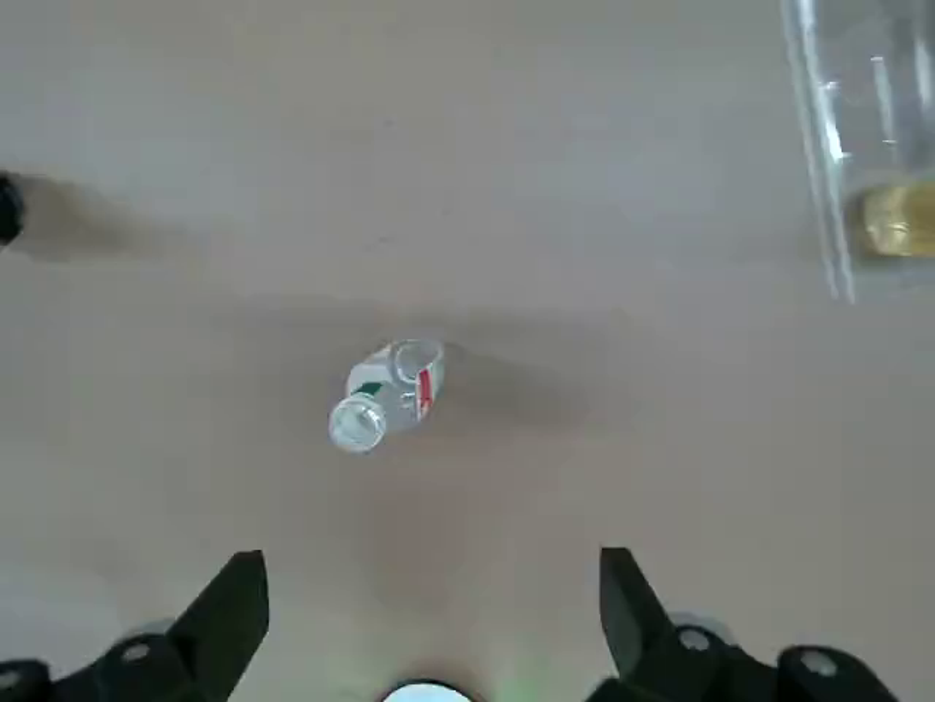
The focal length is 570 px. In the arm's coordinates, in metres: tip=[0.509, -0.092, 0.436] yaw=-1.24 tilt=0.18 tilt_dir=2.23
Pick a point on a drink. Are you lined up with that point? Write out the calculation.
Drink: at (383, 395)
Where the gripper would land: (536, 332)
Gap right in the picture ≈ -0.111 m
Gap up in the picture ≈ -0.030 m
Picture right, in the arm's axes = (cos(yaw), sin(yaw)) = (cos(-1.24), sin(-1.24)) = (0.325, -0.946)
Picture up, in the arm's axes = (-sin(yaw), cos(yaw)) = (0.946, 0.325)
Move = gap right × picture right + gap up × picture up = -0.111 × (0.325, -0.946) + (-0.030) × (0.946, 0.325) = (-0.064, 0.095) m
New position = tip + move = (0.509, -0.092) + (-0.064, 0.095) = (0.445, 0.003) m
Distance to move = √((-0.064)² + 0.095²) = 0.115 m
Lined up (within 0.02 m)? 0.115 ≥ 0.02, so no
